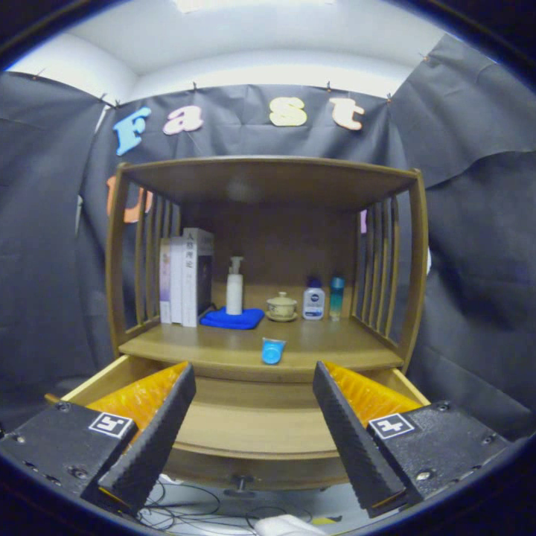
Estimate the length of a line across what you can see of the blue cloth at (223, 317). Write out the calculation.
Actual span: about 15.0 cm
Edge pixels: (202, 317), (260, 319)
Span in pixels = sqrt((260 - 202)^2 + (319 - 317)^2) = 58 px
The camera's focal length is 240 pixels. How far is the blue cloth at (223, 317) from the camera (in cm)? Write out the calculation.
Depth = focal length * actual span / span in pixels = 240 * 15.0 / 58 = 62.1 cm
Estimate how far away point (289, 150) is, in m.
1.020
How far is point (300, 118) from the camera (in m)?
1.013
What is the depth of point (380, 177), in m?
0.364
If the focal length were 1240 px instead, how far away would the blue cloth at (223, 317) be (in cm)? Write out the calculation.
Depth = focal length * actual span / span in pixels = 1240 * 15.0 / 58 = 320.7 cm
